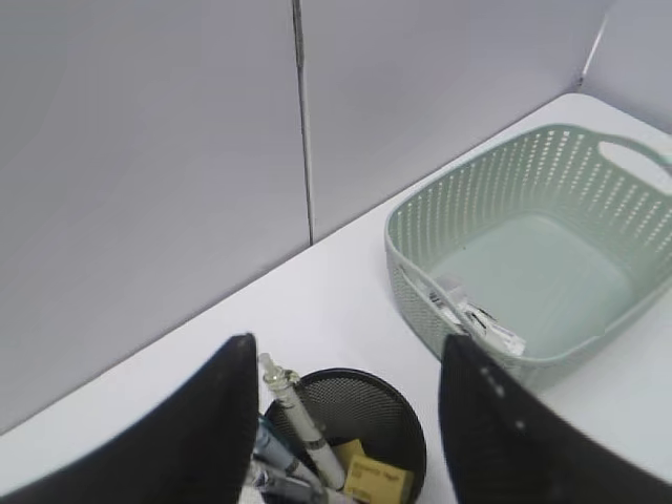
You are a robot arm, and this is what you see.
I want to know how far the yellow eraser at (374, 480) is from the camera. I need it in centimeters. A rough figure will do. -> Roughly 27cm
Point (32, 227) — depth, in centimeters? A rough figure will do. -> Roughly 28cm
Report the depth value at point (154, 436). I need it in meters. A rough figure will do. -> Roughly 0.08m
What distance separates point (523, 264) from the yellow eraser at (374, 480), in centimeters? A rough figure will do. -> Roughly 24cm
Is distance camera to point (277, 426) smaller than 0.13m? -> No
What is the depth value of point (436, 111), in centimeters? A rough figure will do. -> Roughly 47cm
